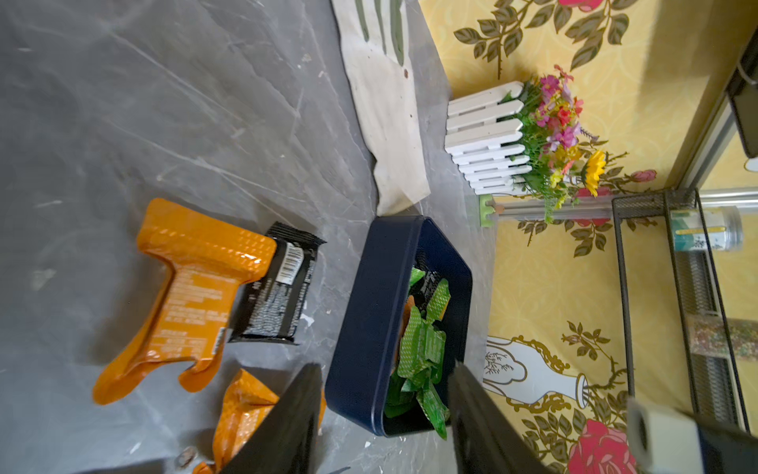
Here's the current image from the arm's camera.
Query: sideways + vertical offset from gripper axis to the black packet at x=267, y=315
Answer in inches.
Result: To center the black packet at x=267, y=315 on the tool axis, the gripper moves 2.9 in to the left and 1.4 in down.
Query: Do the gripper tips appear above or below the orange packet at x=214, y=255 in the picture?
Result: In the picture, the gripper tips are below the orange packet at x=214, y=255.
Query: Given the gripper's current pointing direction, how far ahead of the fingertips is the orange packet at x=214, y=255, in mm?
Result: About 67 mm, forward only.
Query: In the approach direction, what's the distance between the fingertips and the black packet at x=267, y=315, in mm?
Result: It's 68 mm.
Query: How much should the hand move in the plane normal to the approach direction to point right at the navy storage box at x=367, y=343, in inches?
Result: You'd move 0.5 in to the left and 3.8 in down.
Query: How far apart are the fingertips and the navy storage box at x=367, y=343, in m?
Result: Estimated at 0.140 m.
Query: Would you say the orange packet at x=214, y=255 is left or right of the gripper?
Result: Looks like left.
